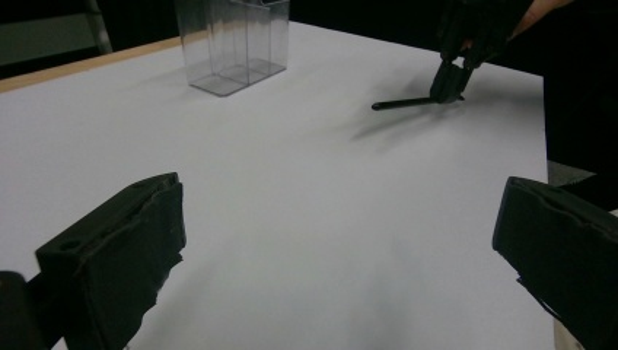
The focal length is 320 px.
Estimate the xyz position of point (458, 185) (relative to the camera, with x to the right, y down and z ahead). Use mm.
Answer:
(121, 9, 256)

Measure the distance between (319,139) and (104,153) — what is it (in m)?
0.184

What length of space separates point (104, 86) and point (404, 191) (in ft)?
1.134

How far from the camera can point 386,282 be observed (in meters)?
0.180

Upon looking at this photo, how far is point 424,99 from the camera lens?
1.095ft

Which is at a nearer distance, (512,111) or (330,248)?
(330,248)

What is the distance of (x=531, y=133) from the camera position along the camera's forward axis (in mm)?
338

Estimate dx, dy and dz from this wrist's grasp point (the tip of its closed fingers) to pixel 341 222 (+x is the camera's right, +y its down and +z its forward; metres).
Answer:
(0.013, 0.024, 0.102)

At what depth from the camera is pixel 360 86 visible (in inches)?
15.88

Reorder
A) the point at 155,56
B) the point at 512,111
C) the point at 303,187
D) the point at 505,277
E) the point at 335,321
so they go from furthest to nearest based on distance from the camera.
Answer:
the point at 155,56, the point at 512,111, the point at 303,187, the point at 505,277, the point at 335,321

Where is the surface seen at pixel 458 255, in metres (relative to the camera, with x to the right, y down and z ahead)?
(0.094, 0.051, 0.199)

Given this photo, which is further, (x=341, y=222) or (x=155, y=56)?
(x=155, y=56)

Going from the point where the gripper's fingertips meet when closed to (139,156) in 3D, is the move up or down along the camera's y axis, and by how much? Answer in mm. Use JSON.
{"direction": "up", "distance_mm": 23}

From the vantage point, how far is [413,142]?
30.5cm

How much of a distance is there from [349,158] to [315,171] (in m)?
0.037

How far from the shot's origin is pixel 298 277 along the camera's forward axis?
0.586 feet

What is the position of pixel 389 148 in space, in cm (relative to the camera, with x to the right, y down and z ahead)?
(7.5, -2.5, 29.4)

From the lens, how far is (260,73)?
15.42 inches

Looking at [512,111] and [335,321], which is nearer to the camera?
[335,321]

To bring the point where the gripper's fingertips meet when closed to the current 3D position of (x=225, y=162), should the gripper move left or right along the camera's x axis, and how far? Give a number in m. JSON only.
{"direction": "left", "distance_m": 0.078}

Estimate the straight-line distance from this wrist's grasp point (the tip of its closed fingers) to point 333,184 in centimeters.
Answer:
13.3

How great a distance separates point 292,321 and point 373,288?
49 mm

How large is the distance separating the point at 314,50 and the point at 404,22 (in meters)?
0.244

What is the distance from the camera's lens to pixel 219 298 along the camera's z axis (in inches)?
6.51

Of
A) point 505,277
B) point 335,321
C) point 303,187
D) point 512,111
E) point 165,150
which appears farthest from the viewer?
point 512,111

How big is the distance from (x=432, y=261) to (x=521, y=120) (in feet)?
0.870

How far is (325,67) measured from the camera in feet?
1.484
